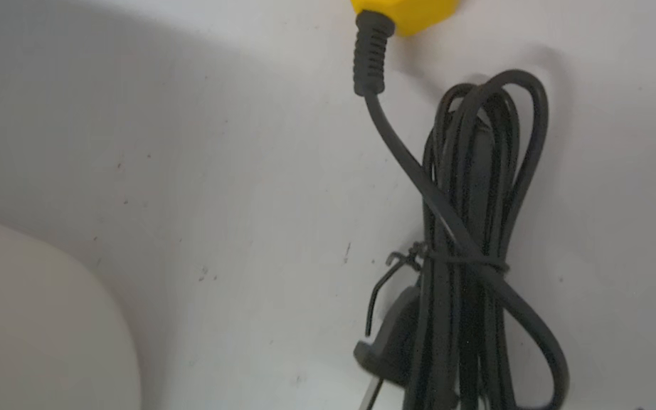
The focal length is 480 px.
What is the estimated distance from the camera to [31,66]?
19.0cm

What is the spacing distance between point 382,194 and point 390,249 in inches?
0.63

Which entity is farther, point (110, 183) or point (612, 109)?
point (110, 183)

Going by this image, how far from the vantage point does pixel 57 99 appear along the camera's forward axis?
0.609ft

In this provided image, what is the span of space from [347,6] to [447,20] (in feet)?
0.113

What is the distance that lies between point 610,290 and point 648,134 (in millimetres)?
46

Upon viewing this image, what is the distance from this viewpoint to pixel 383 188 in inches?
5.89

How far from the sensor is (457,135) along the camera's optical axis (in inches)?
5.12

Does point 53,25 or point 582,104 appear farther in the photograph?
point 53,25

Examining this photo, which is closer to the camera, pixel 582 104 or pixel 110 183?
pixel 582 104

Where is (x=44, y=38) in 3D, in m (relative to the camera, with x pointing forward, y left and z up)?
(0.189, 0.101, 0.058)

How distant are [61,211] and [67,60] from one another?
5.1 centimetres

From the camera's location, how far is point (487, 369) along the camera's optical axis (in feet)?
0.410

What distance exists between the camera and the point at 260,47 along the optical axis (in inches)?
6.50

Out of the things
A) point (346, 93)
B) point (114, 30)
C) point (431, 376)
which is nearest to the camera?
point (431, 376)

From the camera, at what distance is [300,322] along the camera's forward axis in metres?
0.154

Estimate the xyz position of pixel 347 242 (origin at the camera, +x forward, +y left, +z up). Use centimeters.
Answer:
(15.2, -0.8, -1.0)

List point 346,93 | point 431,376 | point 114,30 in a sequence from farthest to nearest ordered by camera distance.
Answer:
point 114,30 > point 346,93 > point 431,376

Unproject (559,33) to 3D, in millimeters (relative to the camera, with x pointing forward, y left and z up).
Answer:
(138, -74, 51)

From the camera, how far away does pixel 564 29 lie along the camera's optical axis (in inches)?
5.43

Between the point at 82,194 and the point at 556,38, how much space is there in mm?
166

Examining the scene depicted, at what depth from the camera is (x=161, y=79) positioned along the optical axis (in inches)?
6.88

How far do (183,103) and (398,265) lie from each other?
0.300ft
